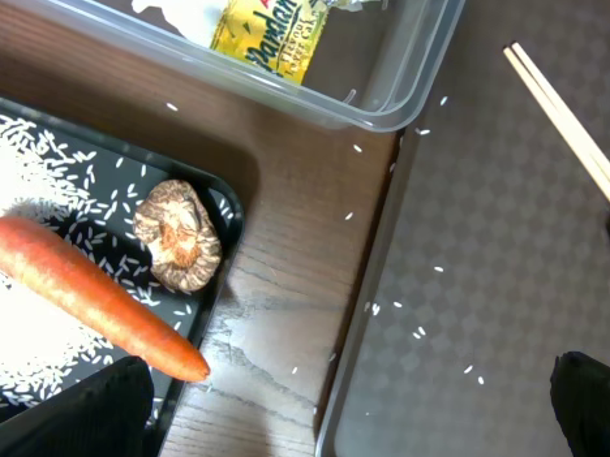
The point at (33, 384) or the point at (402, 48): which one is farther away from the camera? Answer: point at (33, 384)
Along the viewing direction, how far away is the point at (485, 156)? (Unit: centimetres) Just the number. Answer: 27.5
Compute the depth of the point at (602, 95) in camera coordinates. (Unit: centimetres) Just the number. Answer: 27.7
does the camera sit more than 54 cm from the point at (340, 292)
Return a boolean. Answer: false
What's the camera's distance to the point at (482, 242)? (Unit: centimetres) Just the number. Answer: 28.1
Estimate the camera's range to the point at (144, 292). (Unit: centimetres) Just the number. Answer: 26.2
